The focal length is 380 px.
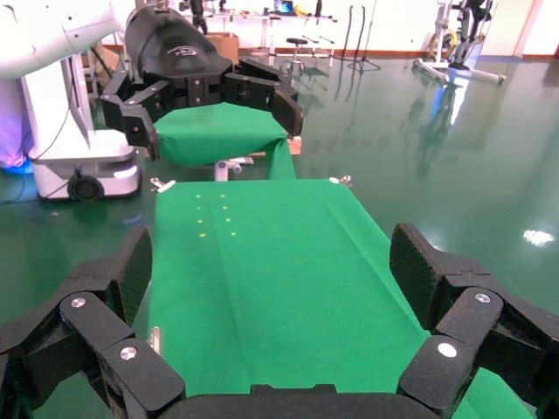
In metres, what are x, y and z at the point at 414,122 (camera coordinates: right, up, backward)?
(1.097, 0.711, -3.218)

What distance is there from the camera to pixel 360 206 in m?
1.082

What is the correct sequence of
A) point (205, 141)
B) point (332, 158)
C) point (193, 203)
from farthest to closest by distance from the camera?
1. point (332, 158)
2. point (205, 141)
3. point (193, 203)

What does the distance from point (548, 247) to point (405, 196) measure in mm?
694

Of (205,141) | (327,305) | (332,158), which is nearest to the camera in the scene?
(327,305)

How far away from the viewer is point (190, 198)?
1.092 meters

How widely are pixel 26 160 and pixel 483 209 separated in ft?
8.383

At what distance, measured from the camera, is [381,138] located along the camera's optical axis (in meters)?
2.924

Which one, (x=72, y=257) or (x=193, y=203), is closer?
(x=193, y=203)

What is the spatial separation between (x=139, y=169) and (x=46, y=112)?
53.3cm

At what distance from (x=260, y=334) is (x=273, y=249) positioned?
252 mm

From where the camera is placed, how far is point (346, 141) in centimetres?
284.5

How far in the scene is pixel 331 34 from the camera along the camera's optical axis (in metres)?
4.589

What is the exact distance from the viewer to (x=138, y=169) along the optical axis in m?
2.020

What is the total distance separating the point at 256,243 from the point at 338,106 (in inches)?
111.61

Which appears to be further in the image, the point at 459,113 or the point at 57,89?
the point at 459,113

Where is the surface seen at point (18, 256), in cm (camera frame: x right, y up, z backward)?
(-110.7, -19.9, -152.1)

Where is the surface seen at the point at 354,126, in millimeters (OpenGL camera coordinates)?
(590, 667, -3111)

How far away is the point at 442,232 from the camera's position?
1956 mm

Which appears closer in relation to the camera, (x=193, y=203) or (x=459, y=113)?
(x=193, y=203)

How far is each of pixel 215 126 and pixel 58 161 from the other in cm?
84.7

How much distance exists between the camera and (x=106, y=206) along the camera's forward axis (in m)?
1.863

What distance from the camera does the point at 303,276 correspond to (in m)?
0.837
